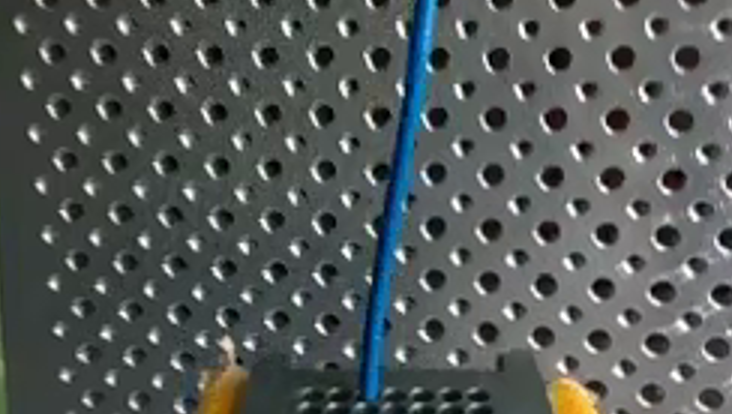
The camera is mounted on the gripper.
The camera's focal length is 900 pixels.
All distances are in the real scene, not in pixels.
The spot at (292, 343) lies at a distance from the spot at (715, 10) of about 19 cm.
The range from the camera to the spot at (724, 406) is 32 cm.
The camera is separated from the spot at (112, 115) by 34 cm.
The spot at (292, 343) is farther from the camera than the spot at (715, 10) by 6 cm.
